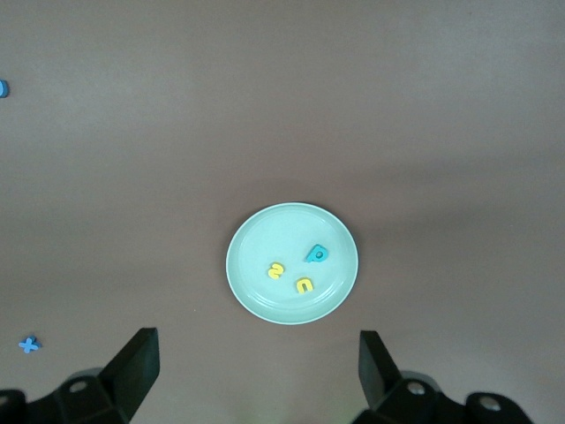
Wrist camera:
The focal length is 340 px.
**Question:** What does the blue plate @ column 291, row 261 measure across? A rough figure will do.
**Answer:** About 20 cm, judging by the image.

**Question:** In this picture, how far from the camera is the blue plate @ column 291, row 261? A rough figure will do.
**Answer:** Maybe 53 cm.

